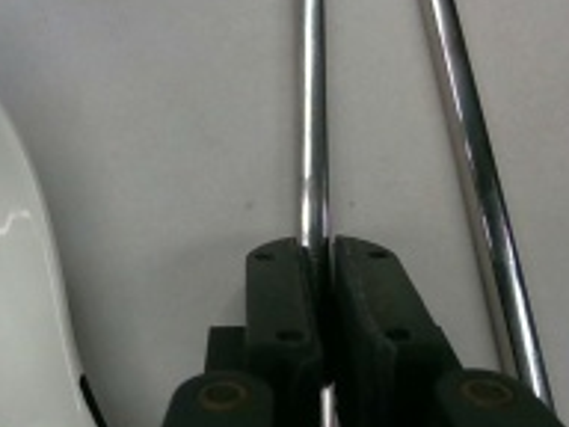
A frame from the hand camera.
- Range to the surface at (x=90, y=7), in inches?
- 4.3 inches.
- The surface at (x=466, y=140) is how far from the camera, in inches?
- 4.5 inches.
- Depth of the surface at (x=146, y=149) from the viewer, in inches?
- 4.3 inches.
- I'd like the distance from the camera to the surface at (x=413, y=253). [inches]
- 4.5 inches.
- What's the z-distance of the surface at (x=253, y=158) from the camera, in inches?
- 4.4 inches.
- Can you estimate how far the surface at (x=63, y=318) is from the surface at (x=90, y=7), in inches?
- 2.1 inches.
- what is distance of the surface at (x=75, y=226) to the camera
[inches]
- 4.2 inches.
